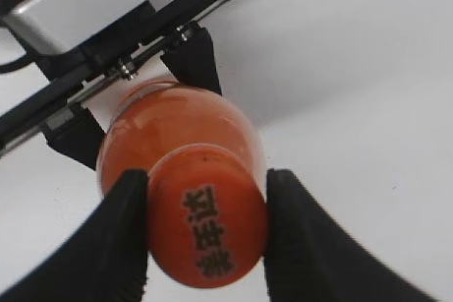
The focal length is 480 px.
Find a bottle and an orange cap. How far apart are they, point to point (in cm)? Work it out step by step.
Bottle: pixel (177, 132), depth ~ 15.1 cm
Orange cap: pixel (207, 213), depth ~ 10.7 cm
Difference across the image ~ 1.9 cm
Depth difference = 15.1 - 10.7 = 4.4 cm
Total distance = sqrt(difference across the image**2 + depth difference**2) = sqrt(1.9**2 + 4.4**2) = 4.8 cm
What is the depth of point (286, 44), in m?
0.356
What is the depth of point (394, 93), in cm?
37.0
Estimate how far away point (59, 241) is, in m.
0.343
